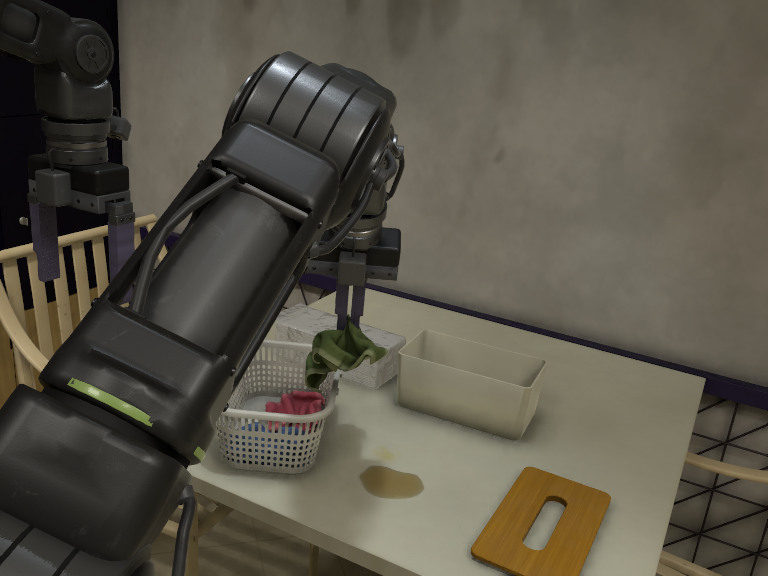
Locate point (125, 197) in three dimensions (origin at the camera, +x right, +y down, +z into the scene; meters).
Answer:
(-0.290, -0.102, 0.823)

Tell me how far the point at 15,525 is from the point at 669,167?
1.323 metres

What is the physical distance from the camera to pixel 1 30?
689mm

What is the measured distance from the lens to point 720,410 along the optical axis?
145.8 cm

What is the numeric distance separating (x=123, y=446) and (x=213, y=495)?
27.35 inches

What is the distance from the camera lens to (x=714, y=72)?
4.291ft

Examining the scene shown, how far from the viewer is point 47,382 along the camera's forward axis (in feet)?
1.080

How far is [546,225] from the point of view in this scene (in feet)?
5.003

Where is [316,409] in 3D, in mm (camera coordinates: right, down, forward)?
(-106, 191, 1151)

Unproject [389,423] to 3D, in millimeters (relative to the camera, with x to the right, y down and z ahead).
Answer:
(9, 213, 1154)

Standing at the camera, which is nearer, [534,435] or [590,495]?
[590,495]

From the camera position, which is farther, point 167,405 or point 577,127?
point 577,127

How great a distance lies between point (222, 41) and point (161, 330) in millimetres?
1585

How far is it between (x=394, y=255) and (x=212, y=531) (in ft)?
4.640

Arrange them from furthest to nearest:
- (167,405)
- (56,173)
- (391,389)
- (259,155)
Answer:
(391,389), (56,173), (259,155), (167,405)

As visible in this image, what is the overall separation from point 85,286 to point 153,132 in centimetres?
53.2

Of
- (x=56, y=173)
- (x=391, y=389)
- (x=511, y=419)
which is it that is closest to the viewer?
(x=56, y=173)

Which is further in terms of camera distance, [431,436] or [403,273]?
[403,273]

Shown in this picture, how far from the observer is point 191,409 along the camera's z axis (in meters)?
0.339

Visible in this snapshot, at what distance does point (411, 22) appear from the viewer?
1546mm

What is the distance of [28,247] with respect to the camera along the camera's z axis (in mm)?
1483

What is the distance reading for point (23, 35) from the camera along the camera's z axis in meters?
0.716

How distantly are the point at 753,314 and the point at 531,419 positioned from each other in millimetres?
515
